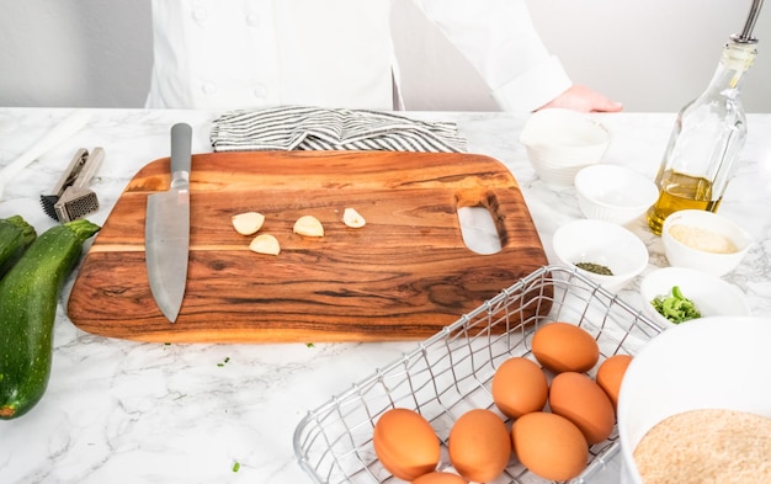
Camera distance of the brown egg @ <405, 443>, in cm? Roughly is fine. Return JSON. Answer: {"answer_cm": 62}
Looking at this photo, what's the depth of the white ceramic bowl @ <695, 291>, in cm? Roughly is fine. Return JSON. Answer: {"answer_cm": 78}
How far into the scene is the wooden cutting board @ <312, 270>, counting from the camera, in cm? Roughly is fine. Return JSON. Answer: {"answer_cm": 81}
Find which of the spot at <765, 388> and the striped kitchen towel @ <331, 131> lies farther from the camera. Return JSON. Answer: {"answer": "striped kitchen towel @ <331, 131>"}
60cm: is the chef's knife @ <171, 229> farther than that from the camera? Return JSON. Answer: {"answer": true}
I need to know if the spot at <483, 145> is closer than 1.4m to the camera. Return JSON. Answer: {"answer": true}
